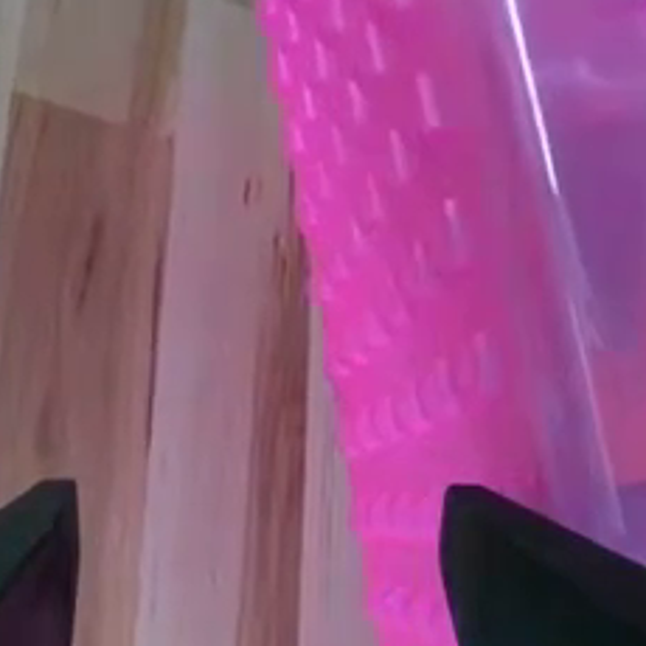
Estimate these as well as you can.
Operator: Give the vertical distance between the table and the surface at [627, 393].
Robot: It's 12.9 cm up.
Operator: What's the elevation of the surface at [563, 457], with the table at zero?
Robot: Its height is 12.4 cm.
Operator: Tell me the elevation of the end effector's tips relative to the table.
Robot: I'd estimate 10.3 cm.
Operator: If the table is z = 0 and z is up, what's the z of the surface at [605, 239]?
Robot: It's 12.9 cm up.
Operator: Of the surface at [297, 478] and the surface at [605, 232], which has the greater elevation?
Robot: The surface at [605, 232] is higher.
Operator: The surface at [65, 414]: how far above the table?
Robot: It's 0.0 cm up.
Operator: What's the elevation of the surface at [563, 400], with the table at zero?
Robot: Its height is 12.5 cm.
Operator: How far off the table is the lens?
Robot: The camera is at 19.6 cm.
